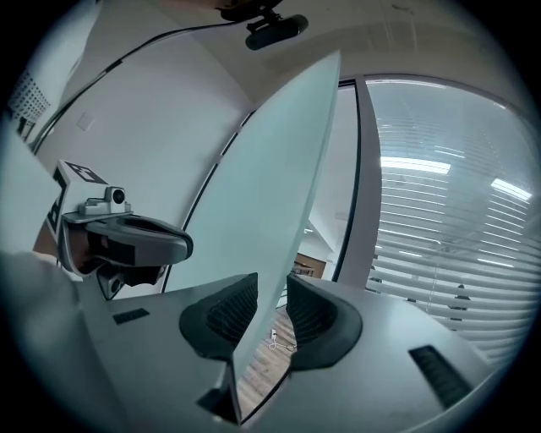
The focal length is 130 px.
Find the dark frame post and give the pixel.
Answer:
(358,168)

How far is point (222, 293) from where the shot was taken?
0.208ft

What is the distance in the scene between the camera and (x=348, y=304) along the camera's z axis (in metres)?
0.05

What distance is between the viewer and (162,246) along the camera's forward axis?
0.08 meters
